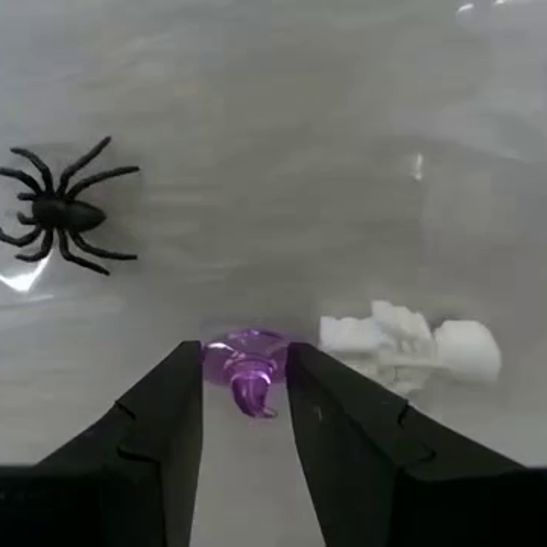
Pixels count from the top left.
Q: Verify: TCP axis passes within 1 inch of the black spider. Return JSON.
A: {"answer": false}
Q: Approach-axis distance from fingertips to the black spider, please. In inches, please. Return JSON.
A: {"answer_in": 0.2}
